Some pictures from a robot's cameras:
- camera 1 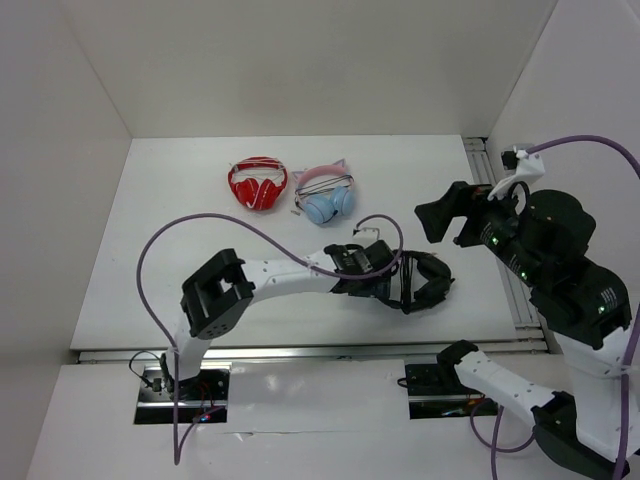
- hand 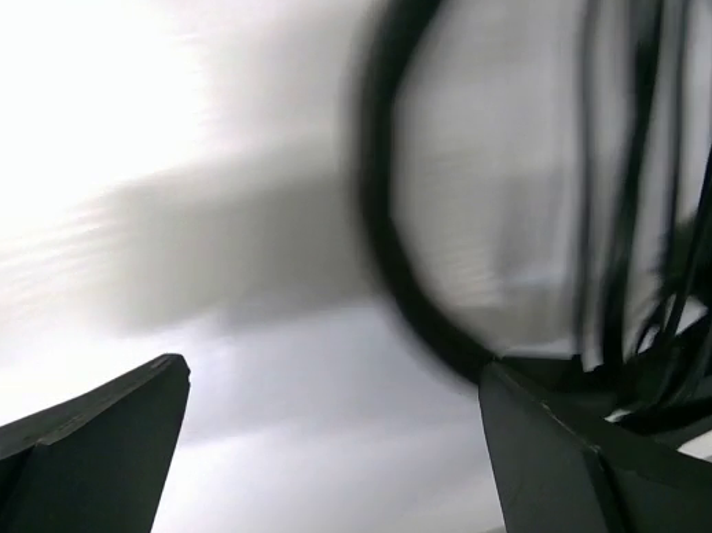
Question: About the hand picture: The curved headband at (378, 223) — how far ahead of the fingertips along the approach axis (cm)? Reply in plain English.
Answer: The axial distance from the jaws to the curved headband at (378, 223) is 5.2 centimeters.

